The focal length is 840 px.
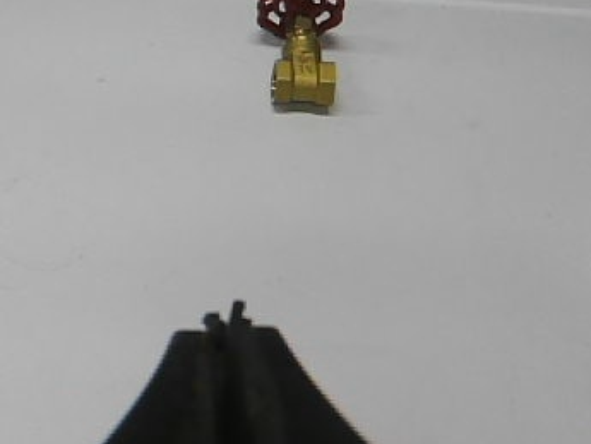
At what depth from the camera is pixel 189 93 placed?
1.541 feet

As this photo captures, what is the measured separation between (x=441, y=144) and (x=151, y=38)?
0.592 feet

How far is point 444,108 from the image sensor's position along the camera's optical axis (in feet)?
1.61

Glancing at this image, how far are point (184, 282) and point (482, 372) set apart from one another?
13.9 cm

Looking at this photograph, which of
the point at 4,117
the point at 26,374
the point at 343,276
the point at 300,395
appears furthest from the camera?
the point at 4,117

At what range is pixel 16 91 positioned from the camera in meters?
0.45

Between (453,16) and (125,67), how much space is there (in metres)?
0.21

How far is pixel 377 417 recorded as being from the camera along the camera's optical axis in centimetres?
36.1

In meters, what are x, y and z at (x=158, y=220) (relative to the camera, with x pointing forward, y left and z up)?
(0.410, 0.068, 0.001)

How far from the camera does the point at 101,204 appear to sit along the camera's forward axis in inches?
16.17

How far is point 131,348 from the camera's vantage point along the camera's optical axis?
14.31 inches

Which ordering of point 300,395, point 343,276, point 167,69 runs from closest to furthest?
point 300,395 → point 343,276 → point 167,69

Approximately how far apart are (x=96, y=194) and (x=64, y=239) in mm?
32

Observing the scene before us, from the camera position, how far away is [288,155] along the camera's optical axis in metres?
0.45

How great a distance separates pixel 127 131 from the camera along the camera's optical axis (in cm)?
44.5

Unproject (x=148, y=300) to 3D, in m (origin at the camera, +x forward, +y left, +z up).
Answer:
(0.380, 0.067, -0.036)

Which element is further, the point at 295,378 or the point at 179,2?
the point at 179,2

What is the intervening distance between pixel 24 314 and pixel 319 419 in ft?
0.97

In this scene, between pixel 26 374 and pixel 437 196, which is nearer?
pixel 26 374

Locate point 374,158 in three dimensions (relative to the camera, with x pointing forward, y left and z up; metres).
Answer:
(0.457, -0.042, 0.034)

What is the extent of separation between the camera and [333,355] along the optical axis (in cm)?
37.6

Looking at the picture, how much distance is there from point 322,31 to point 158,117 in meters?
0.12

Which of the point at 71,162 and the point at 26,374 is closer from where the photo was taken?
the point at 26,374
